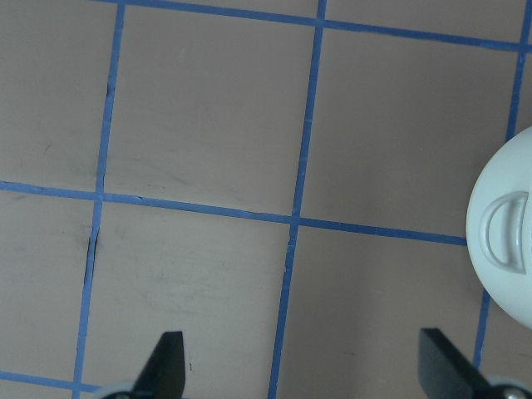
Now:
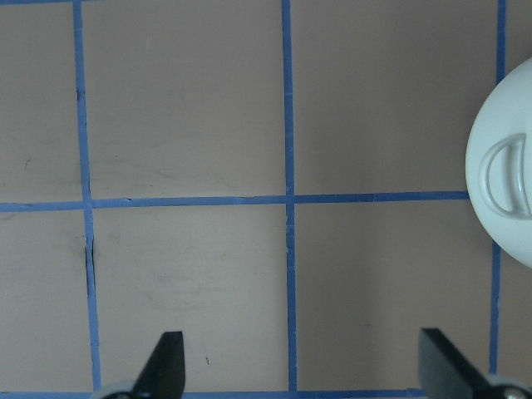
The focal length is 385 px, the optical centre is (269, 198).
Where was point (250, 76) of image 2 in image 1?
[275, 98]
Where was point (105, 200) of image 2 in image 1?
[117, 195]
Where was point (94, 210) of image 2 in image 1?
[104, 203]
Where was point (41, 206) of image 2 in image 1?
[54, 191]
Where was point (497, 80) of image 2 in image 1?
[507, 136]
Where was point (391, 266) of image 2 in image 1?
[383, 299]
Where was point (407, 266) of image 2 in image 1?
[398, 302]
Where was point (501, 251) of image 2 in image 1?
[491, 301]
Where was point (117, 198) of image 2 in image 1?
[129, 194]
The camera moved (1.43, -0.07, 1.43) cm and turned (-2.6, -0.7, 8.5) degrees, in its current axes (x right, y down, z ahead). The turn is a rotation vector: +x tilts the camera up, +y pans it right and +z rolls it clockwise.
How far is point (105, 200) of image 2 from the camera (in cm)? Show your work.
In image 1: (117, 195)
Lens distortion: small
With the camera's turn undone = (117, 195) rotated by (2.6, 0.7, -8.5) degrees = (122, 200)
Parallax in x = 122 - 105 = 17 px
Pixels from centre = 122 - 269 = -147 px
Depth = (focal length * move right - pixels from centre * move ahead) / parallax = (385 * 1.43 - (-147) * 1.43) / 17 = (550.55 - (-210.21)) / 17 = 760.76 / 17 = 44.8 cm
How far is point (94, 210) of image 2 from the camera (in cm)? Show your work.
In image 1: (104, 203)
Lens distortion: small
With the camera's turn undone = (104, 203) rotated by (2.6, 0.7, -8.5) degrees = (111, 209)
Parallax in x = 111 - 94 = 17 px
Pixels from centre = 111 - 269 = -158 px
Depth = (focal length * move right - pixels from centre * move ahead) / parallax = (385 * 1.43 - (-158) * 1.43) / 17 = (550.55 - (-225.94)) / 17 = 776.49 / 17 = 45.7 cm
